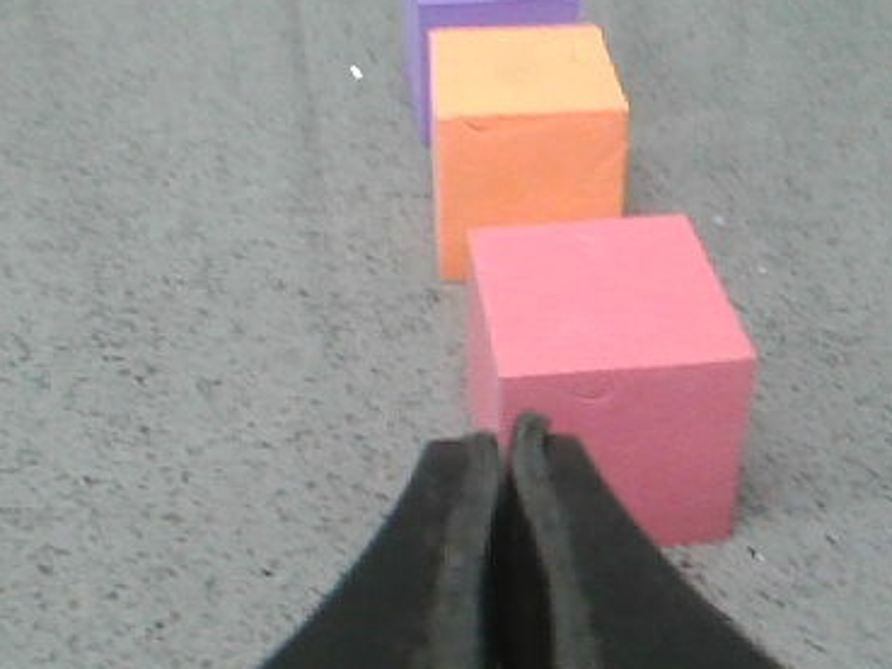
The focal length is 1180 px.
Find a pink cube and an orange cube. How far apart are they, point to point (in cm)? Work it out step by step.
Pink cube: at (603, 324), depth: about 27.8 cm
Orange cube: at (528, 100), depth: about 36.5 cm
Gap in the image plane: about 6.5 cm
Depth gap = 36.5 - 27.8 = 8.7 cm
Distance = sqrt(gap in the image plane^2 + depth gap^2) = sqrt(6.5^2 + 8.7^2) = 10.9 cm
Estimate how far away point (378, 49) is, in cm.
53.4
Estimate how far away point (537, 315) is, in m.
0.28
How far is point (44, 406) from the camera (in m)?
0.34
